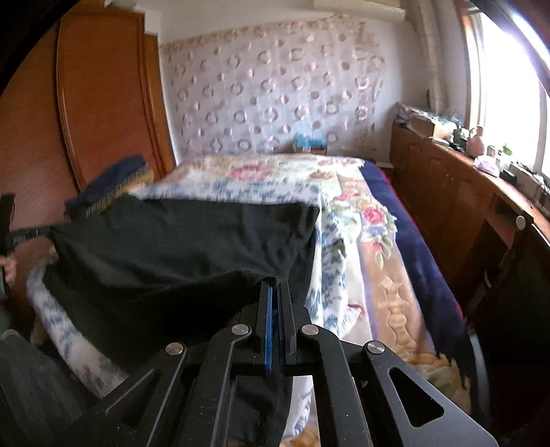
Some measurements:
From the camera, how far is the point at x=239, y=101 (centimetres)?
179.2 centimetres

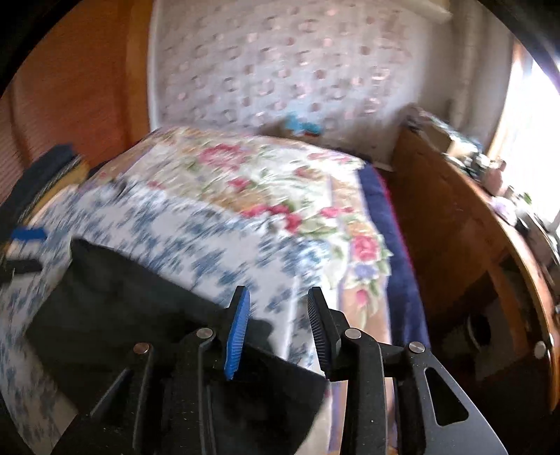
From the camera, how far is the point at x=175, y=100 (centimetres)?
161.0 centimetres

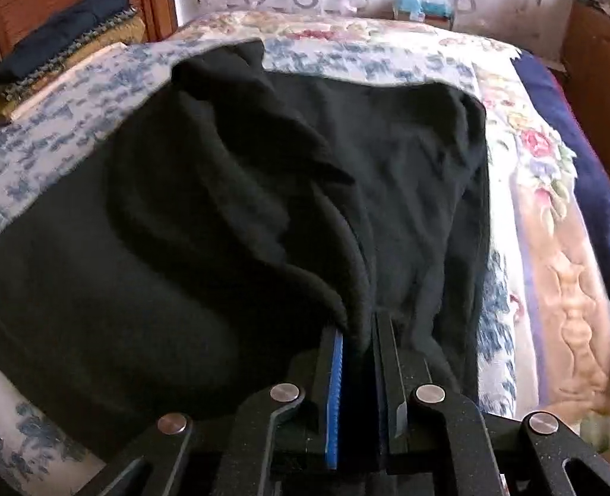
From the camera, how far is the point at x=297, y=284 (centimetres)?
12.2 centimetres

